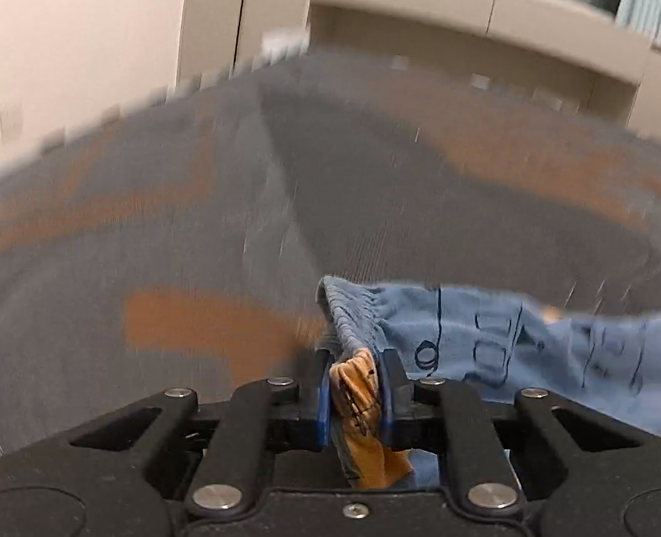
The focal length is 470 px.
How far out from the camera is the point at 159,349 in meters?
0.206

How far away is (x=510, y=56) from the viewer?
6.036 feet

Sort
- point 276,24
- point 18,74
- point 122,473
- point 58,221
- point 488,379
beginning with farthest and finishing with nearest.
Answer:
point 276,24 > point 18,74 > point 58,221 > point 488,379 > point 122,473

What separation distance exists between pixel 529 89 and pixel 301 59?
1.417 m

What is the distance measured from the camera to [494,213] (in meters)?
0.411

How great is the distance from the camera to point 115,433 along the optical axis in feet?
0.263

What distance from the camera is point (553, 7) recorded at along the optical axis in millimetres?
1413

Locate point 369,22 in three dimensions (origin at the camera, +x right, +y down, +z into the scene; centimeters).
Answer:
(16.5, -110.5, 189.9)

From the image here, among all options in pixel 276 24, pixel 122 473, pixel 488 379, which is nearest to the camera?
pixel 122 473

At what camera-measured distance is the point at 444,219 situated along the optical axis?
15.06 inches

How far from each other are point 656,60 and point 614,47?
0.653 ft

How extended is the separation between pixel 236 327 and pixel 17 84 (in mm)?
1328

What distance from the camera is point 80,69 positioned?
1.291 metres

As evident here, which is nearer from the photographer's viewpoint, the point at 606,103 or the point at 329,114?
the point at 329,114

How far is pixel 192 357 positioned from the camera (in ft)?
0.678

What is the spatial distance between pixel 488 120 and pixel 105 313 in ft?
2.396

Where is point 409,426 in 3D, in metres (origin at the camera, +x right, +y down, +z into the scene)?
(0.016, 0.034, 0.095)

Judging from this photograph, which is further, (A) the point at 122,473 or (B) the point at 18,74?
(B) the point at 18,74

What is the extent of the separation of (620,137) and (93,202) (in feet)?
3.754

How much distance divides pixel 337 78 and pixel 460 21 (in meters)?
1.012

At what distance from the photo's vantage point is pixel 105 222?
29.4cm

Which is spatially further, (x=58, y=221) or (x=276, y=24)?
(x=276, y=24)

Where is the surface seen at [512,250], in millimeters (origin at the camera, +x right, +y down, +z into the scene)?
(145, -14, 355)
